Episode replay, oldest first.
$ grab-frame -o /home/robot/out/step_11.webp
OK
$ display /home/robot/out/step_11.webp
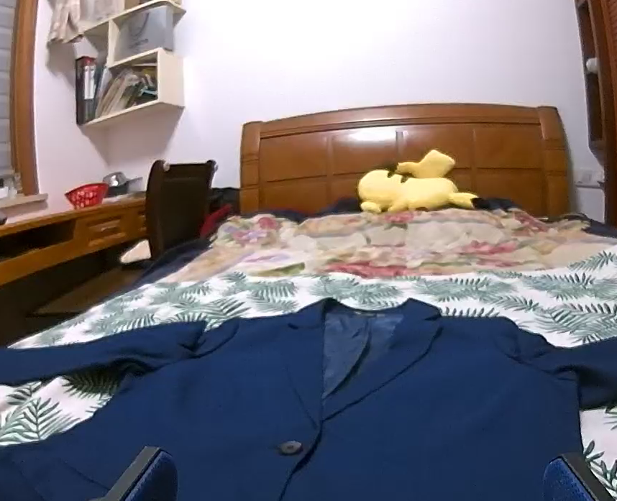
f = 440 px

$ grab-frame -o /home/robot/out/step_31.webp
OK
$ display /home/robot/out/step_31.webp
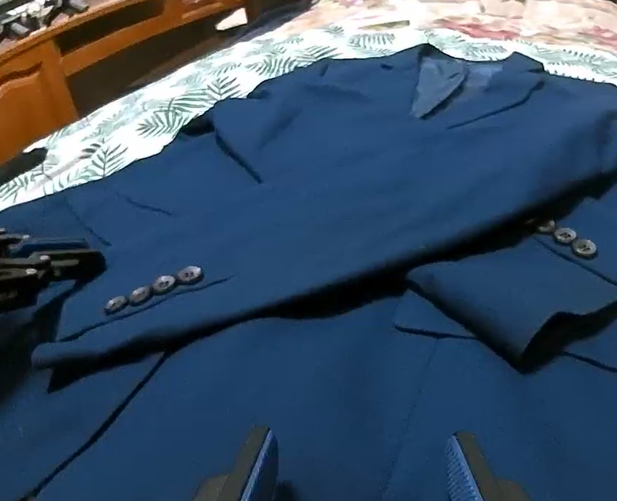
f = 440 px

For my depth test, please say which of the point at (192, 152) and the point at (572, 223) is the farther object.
The point at (192, 152).
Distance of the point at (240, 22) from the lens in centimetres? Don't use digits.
One hundred fifty-six centimetres.
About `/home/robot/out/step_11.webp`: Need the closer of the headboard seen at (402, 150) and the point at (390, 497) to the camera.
The point at (390, 497).
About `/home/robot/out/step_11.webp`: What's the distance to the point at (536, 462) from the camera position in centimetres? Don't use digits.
Twenty-five centimetres.
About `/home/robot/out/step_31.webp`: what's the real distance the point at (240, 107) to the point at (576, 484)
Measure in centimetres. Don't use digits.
Forty-four centimetres.
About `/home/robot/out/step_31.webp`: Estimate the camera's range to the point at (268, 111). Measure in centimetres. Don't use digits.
Forty-three centimetres.
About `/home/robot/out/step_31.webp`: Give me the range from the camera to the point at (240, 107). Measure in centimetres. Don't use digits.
Forty-five centimetres.
